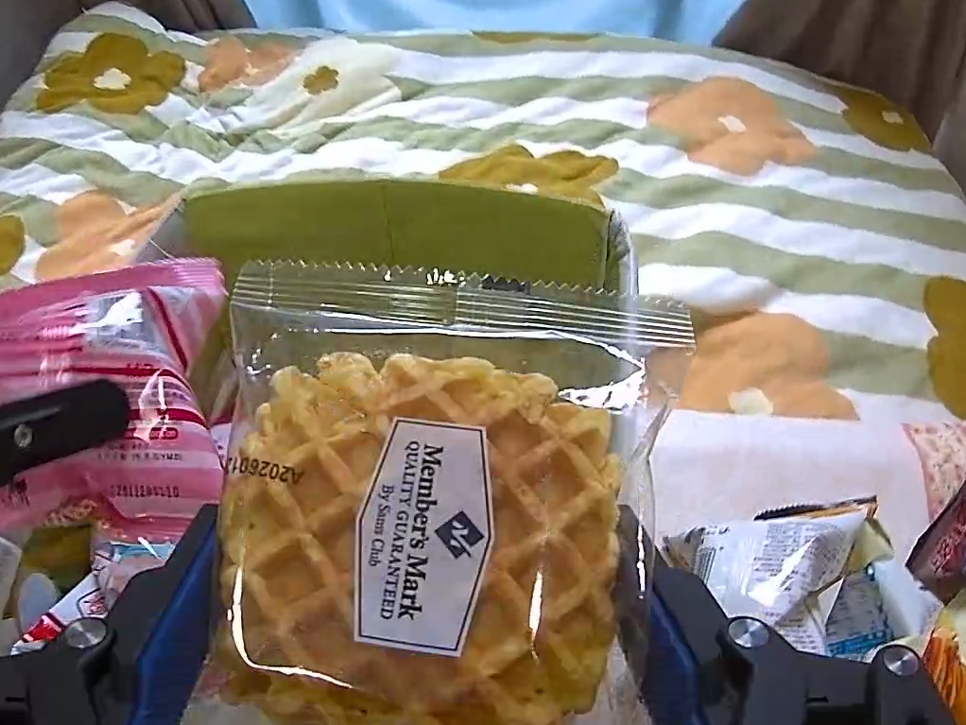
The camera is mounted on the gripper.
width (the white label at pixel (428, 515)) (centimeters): 2.3
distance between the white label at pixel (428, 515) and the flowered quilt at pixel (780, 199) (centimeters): 80.8
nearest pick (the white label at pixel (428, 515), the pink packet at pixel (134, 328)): white label
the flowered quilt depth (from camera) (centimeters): 66.7
